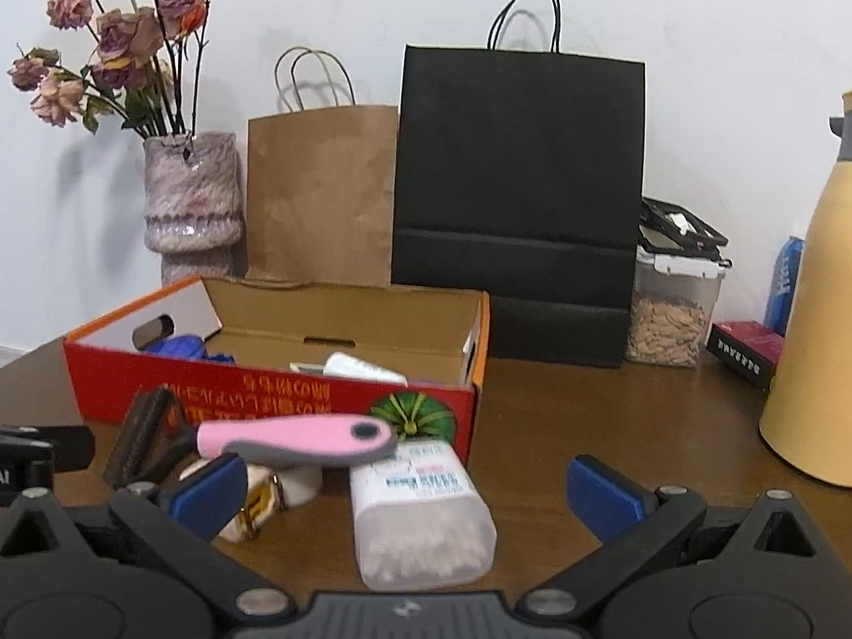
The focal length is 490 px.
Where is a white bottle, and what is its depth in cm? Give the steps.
Pixel: (424, 528)
Opposite edges: (354, 526), (484, 504)
Apparent size = sqrt((484 - 354)^2 + (526 - 504)^2) = 132 px
Actual size: about 6.2 cm
Distance = focal length * actual size / apparent size = 490 * 6.2 / 132 = 23.0 cm
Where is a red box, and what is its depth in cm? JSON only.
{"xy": [427, 334], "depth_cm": 50.8}
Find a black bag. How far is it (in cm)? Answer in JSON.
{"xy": [519, 150], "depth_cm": 45.3}
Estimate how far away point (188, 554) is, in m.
0.064
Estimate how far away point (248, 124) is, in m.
0.572
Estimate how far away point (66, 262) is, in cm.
74.6
